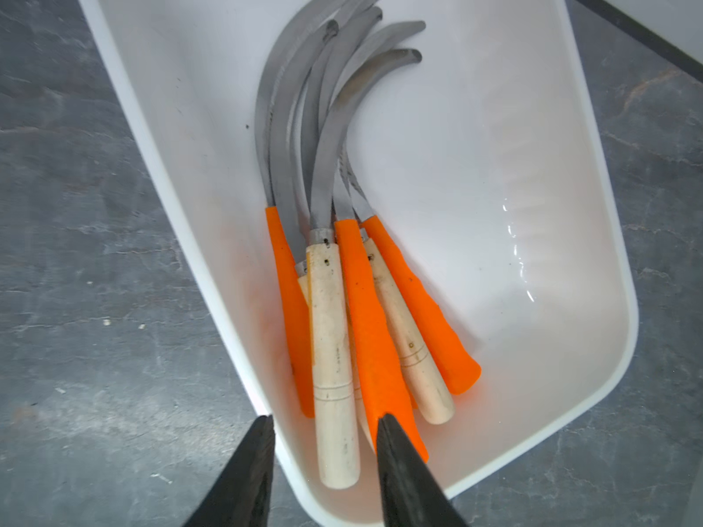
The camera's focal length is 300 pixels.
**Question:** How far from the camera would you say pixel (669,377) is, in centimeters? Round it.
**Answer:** 34 cm.

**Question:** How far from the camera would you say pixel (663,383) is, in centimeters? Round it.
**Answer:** 34 cm.

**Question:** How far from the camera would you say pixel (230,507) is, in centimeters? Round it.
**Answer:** 6 cm.

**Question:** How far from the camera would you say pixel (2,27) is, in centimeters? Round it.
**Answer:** 16 cm.

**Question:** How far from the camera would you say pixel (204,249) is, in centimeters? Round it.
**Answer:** 14 cm.

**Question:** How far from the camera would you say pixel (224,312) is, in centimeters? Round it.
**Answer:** 14 cm.

